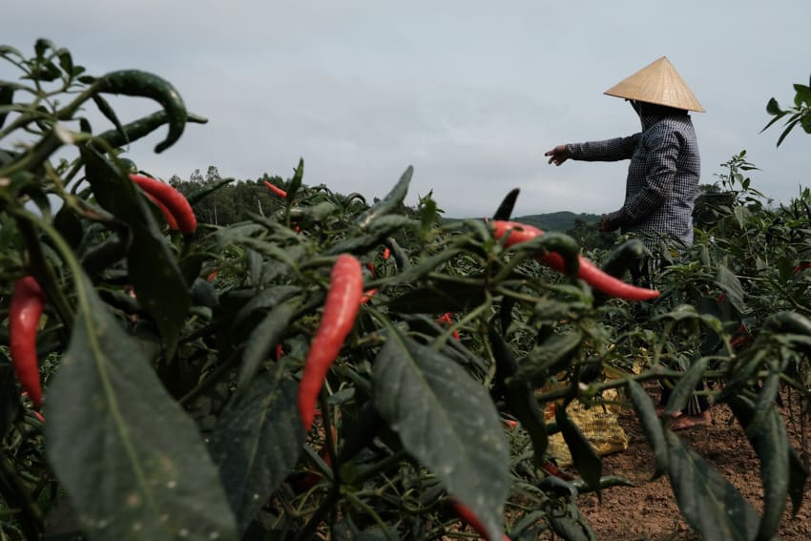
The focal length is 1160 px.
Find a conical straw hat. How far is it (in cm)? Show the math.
Position in the image: (657, 87)
Edge pixels: (604, 92), (695, 95)
Apparent size = √((695 - 604)² + (95 - 92)²) = 91 px
Physical size ≈ 38.8 cm
Distance = focal length · physical size / apparent size = 1160 · 38.8 / 91 = 494.6 cm
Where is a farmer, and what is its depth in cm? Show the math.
Position in the image: (653, 179)
Edge pixels: (644, 68), (678, 426)
Apparent size = √((678 - 644)² + (426 - 68)²) = 360 px
Physical size ≈ 149.7 cm
Distance = focal length · physical size / apparent size = 1160 · 149.7 / 360 = 482.4 cm
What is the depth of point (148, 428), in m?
1.565
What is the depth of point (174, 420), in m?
1.570
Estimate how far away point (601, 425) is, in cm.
414.9
